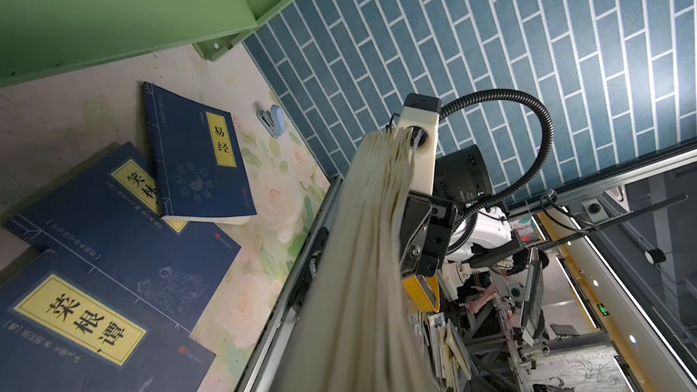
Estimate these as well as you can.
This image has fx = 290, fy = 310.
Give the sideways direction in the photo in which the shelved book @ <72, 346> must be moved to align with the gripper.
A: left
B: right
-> B: right
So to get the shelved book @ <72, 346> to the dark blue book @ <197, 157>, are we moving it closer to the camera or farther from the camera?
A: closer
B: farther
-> B: farther
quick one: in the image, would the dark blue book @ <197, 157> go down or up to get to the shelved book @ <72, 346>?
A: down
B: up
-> A: down
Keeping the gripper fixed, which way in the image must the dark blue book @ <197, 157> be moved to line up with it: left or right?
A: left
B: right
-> B: right
